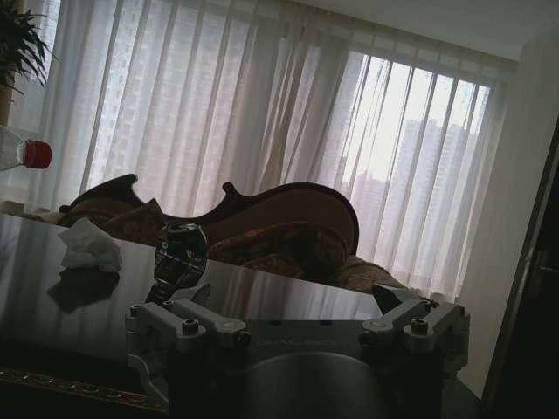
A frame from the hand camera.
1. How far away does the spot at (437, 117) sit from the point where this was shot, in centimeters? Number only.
259.6
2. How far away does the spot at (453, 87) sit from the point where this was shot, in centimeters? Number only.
258.7
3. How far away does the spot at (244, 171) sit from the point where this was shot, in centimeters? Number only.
254.4
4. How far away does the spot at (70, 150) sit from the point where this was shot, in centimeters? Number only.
246.9
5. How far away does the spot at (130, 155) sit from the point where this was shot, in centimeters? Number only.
248.9
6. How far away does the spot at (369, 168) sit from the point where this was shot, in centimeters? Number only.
260.2
